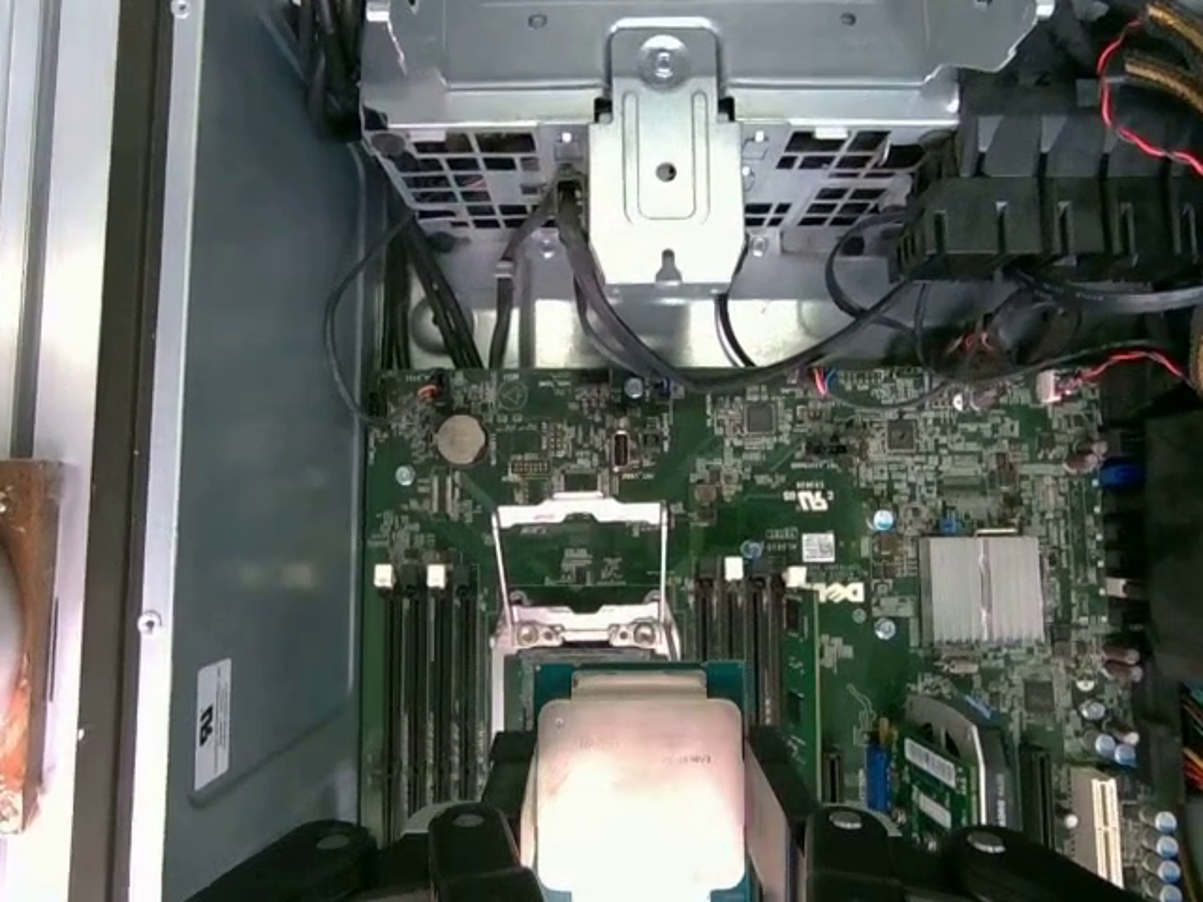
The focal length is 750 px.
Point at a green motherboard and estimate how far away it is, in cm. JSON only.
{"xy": [812, 508], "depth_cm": 30.4}
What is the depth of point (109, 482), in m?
0.156
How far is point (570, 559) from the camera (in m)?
0.303
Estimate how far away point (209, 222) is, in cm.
17.7
